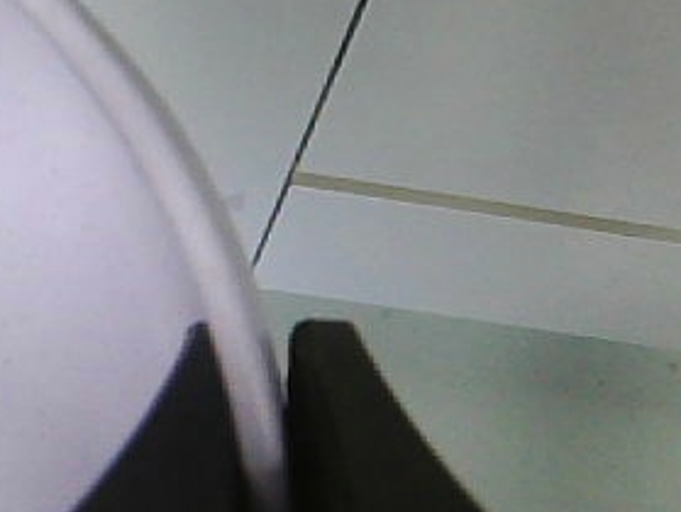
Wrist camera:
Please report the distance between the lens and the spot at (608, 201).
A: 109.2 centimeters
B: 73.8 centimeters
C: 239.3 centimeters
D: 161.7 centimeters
B
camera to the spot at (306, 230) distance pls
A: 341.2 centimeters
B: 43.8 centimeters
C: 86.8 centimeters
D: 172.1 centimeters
C
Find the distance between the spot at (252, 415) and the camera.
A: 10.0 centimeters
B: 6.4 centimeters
A
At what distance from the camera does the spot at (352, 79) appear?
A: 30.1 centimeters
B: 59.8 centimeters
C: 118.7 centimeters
B
